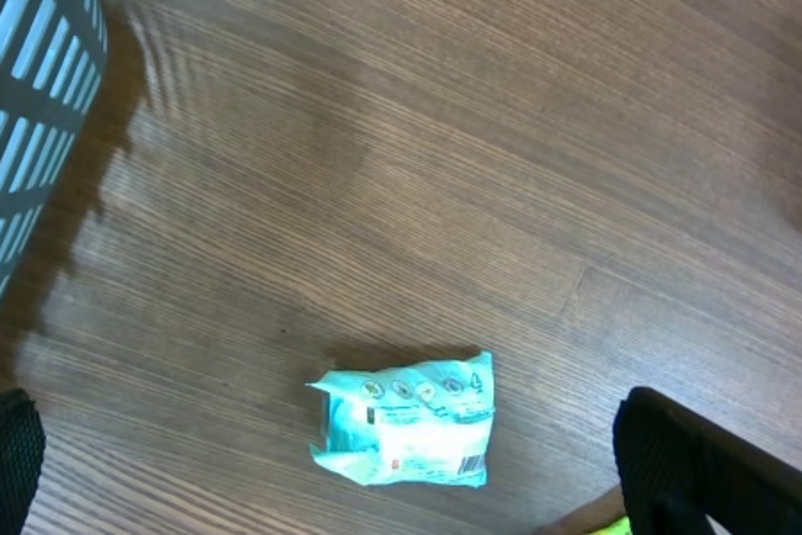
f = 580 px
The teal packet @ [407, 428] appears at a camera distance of 31.1cm.
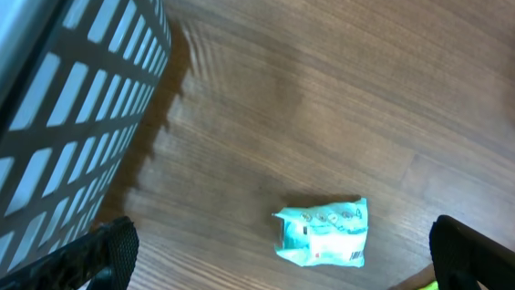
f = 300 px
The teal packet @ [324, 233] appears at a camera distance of 31.4cm.
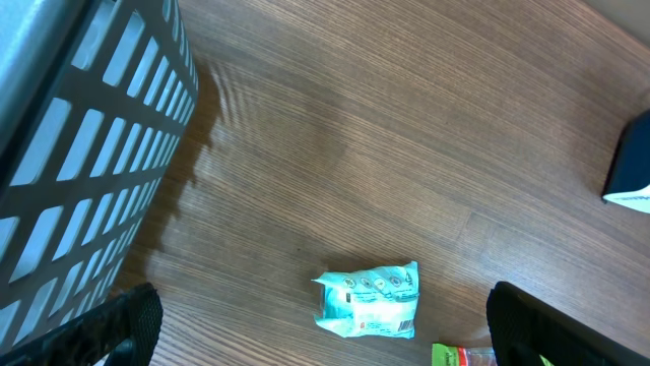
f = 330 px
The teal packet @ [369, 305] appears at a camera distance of 31.1cm.
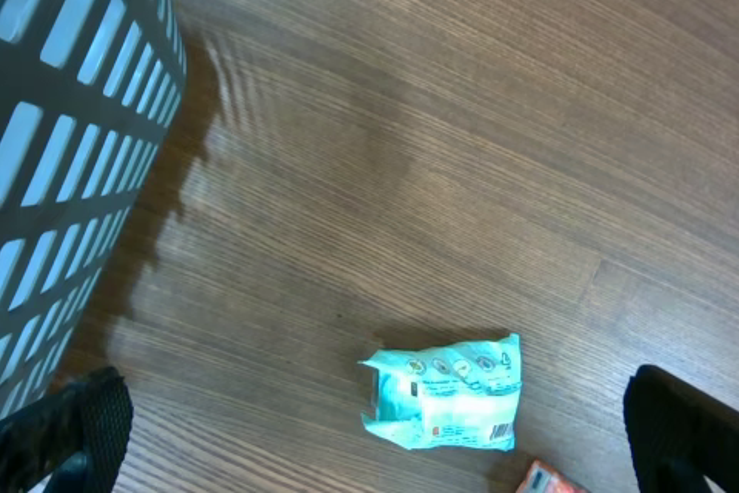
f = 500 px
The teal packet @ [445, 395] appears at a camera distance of 31.5cm.
